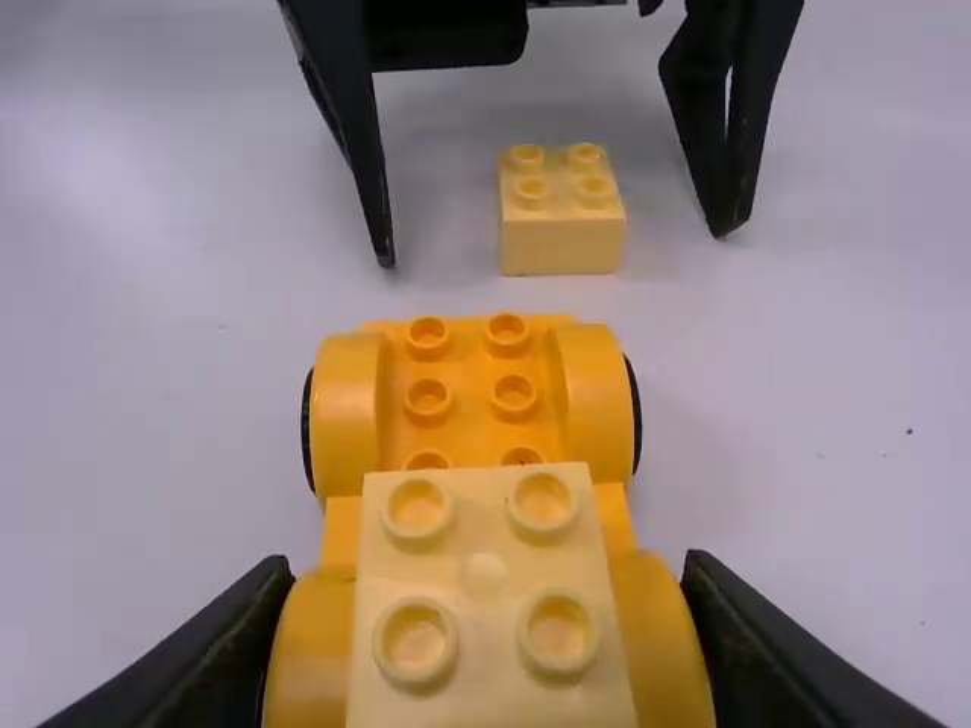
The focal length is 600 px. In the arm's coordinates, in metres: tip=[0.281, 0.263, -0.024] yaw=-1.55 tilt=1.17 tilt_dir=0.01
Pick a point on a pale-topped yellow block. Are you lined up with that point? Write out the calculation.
Pale-topped yellow block: at (487, 628)
Where the gripper would land if lowered straight down: (491, 589)
Offset right in the picture ≈ -0.001 m
Offset up in the picture ≈ -0.013 m
Picture right, in the arm's axes = (cos(yaw), sin(yaw)) = (cos(-1.55), sin(-1.55)) = (0.021, -1.000)
Picture up, in the arm's axes = (-sin(yaw), cos(yaw)) = (1.000, 0.021)
Move = offset right · picture right + offset up · picture up = -0.001 · (0.021, -1.000) + (-0.013) · (1.000, 0.021) = (-0.013, 0.001) m
New position = tip + move = (0.281, 0.263) + (-0.013, 0.001) = (0.268, 0.264) m
Distance to move = √((-0.013)² + 0.001²) = 0.013 m
Lined up (within 0.02 m)? 0.013 < 0.02, so yes
